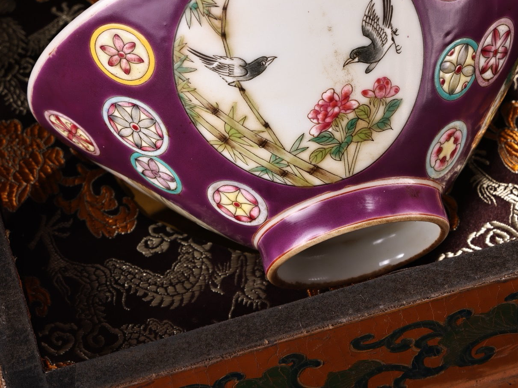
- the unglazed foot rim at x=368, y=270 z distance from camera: 0.377 metres
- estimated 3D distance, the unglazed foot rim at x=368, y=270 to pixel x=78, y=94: 0.100 metres
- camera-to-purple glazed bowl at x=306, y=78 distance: 0.327 metres
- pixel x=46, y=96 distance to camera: 0.340 metres
